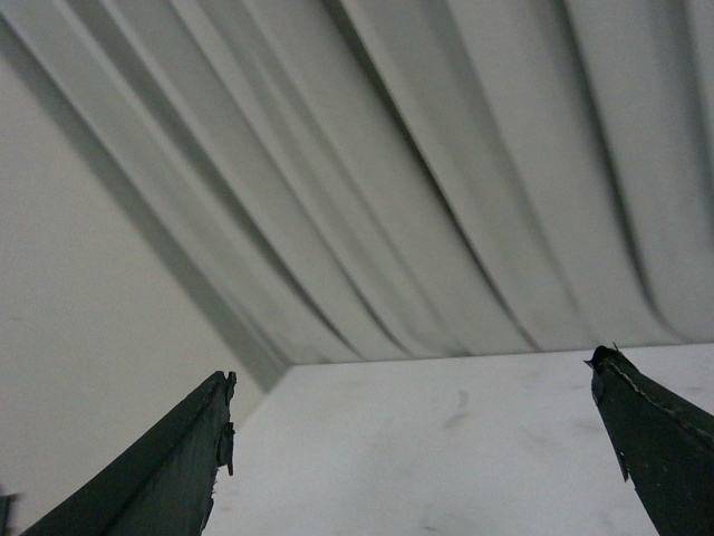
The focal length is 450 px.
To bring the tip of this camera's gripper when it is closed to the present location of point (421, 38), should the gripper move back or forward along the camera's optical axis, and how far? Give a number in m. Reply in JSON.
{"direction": "forward", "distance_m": 0.283}

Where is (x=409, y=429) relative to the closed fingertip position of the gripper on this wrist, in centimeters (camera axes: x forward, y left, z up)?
(52.6, -6.6, -19.8)

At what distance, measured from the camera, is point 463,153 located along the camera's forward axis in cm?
44.0

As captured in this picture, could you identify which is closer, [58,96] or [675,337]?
[675,337]

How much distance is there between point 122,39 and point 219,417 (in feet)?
2.101

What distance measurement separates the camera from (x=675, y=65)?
0.321m

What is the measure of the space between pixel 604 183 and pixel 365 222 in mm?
270

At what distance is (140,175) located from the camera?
2.435 feet

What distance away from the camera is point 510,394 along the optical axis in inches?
22.99

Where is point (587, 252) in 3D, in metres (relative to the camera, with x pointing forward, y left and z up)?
(0.446, -0.232, 0.021)

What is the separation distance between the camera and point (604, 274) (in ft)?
1.491

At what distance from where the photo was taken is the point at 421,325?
653 mm

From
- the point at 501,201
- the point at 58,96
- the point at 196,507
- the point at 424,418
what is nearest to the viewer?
the point at 196,507

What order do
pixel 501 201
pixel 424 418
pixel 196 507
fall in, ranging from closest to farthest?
pixel 196 507, pixel 501 201, pixel 424 418

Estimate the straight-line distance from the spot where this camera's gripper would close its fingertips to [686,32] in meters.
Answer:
0.357

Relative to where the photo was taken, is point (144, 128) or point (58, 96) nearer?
point (144, 128)

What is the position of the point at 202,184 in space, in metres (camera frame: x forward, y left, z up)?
(0.679, 0.238, 0.136)

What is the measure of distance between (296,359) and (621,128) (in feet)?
2.354

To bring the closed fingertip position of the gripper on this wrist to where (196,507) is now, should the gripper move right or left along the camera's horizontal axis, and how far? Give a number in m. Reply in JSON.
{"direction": "left", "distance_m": 0.038}

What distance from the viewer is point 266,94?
0.506 m

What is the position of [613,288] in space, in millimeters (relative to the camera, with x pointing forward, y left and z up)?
(462, -267, -16)

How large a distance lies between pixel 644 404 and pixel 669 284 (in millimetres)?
433

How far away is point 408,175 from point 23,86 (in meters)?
0.652

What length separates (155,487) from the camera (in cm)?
7.0

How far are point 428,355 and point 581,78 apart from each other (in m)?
0.454

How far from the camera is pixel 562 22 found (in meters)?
0.334

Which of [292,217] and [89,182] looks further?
[89,182]
